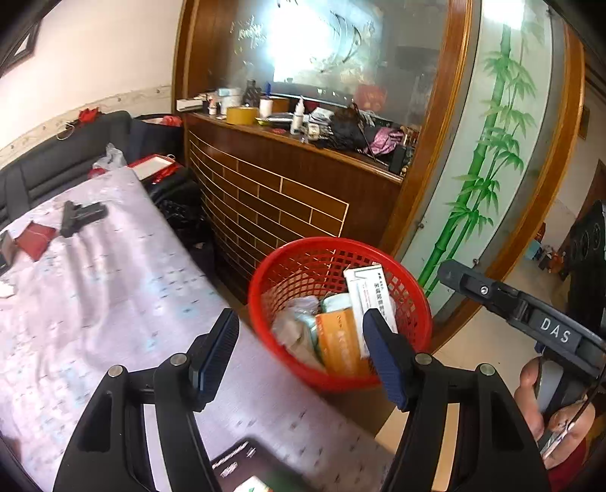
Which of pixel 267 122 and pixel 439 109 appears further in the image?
pixel 267 122

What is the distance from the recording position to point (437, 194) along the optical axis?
0.514 meters

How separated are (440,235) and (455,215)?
7.3cm

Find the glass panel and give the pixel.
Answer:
[321, 41]

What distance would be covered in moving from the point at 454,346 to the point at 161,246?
1411 millimetres

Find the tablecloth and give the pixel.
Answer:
(95, 295)

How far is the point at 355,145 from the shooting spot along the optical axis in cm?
49.1

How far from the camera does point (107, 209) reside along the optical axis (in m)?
0.347

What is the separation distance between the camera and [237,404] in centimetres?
17.2

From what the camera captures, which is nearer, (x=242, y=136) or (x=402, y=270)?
(x=402, y=270)

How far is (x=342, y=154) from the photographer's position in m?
0.486

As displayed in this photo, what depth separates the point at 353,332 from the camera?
0.872ft

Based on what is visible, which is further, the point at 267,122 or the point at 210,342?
the point at 267,122

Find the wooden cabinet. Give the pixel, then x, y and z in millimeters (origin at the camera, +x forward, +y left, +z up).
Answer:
(288, 189), at (631, 37, 175)

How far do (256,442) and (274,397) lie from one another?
1.94 inches

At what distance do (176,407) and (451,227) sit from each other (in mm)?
647

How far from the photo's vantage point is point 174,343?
0.204m

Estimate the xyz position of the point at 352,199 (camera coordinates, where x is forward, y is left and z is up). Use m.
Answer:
(0.534, -0.121, 0.125)

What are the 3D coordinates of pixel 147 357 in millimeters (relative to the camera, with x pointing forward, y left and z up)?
(184, 159, -109)

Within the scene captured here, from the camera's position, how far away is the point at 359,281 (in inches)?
11.11
